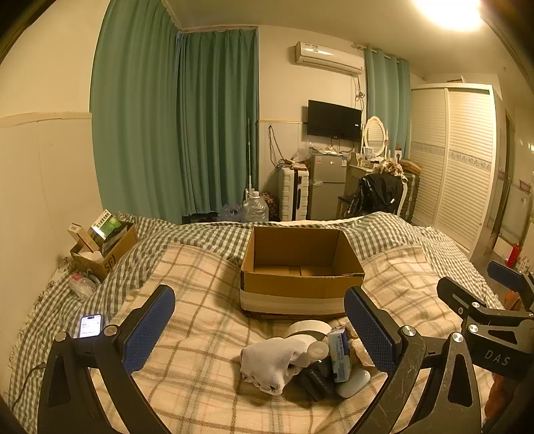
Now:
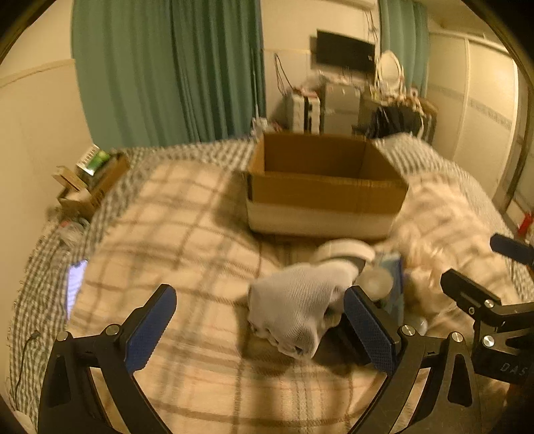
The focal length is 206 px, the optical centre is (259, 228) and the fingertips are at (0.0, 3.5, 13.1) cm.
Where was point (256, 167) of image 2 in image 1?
[247, 260]
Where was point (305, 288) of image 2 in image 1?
[275, 352]
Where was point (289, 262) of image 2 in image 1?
[271, 333]
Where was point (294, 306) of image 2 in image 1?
[269, 362]
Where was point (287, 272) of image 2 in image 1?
[266, 342]
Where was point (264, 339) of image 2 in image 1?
[251, 383]
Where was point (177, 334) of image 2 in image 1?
[194, 378]
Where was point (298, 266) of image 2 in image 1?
[274, 338]
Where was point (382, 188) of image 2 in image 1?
[342, 278]
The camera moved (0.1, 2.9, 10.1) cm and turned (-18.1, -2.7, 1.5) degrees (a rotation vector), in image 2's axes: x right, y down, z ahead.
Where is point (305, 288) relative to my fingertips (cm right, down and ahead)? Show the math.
In image 1: (275, 352)
Lens distortion: too large to triangulate
Depth by eye ≈ 13.7 cm
Right of the camera ≈ 3.2 cm
Down from the camera ≈ 4.2 cm
Offset = (right, down, depth) − fingertips = (3.2, 4.2, 13.7) − (0.0, 3.5, 13.1) = (3.2, 0.7, 0.6) cm
Would closing now pinch that exact spot? maybe
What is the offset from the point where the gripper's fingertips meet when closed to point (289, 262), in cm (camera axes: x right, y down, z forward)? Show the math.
In image 1: (271, 333)
Lens distortion: small
Corrected for the turn = (271, 333) rotated by (18.1, 2.7, -1.5) degrees = (281, 260)
Parallax in x = 281 − 289 = -8 px, too small to triangulate
Depth by eye ≈ 28.2 cm
Right of the camera = (x − centre x) × depth ÷ focal length = (289 − 259) × 28.2 ÷ 206 = 4.1 cm
Down from the camera = (y − centre y) × depth ÷ focal length = (262 − 228) × 28.2 ÷ 206 = 4.7 cm
Offset = (right, down, depth) − fingertips = (4.1, 4.7, 28.2) − (0.0, 3.5, 13.1) = (4.1, 1.2, 15.1) cm
Would closing now pinch that exact spot? no
